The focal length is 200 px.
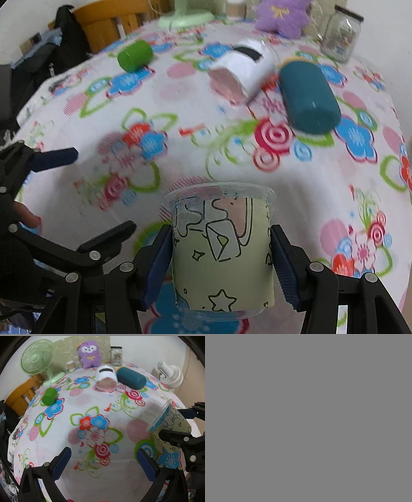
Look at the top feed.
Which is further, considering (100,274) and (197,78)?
(197,78)

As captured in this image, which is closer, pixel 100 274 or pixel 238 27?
pixel 100 274

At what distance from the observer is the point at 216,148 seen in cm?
20.9

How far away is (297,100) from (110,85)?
0.985 ft

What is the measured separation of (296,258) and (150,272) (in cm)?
6.5

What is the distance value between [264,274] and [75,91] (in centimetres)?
42.9

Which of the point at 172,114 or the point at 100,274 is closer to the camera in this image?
the point at 100,274

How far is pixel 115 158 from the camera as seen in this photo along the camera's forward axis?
21.1 cm

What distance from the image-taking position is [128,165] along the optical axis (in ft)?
0.67

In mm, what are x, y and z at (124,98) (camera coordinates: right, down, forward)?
(-126, -105, 269)

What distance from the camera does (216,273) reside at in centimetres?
8.2

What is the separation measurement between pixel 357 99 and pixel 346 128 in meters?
0.11

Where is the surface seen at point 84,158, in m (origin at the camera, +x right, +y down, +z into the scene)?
(-0.155, -0.013, 0.215)

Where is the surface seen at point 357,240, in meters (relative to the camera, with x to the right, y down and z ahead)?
(0.152, 0.073, 0.143)

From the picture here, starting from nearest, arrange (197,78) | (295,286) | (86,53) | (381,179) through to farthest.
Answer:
(295,286)
(381,179)
(197,78)
(86,53)

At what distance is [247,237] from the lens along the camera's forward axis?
0.296 ft

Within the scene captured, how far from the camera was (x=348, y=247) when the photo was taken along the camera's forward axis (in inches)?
5.58

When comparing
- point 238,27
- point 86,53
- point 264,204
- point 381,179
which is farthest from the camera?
point 86,53

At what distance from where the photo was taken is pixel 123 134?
9.05 inches

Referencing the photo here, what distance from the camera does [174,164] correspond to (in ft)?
0.66

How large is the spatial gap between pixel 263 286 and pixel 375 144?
271 mm

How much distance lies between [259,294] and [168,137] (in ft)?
0.61

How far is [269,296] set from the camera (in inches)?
3.24
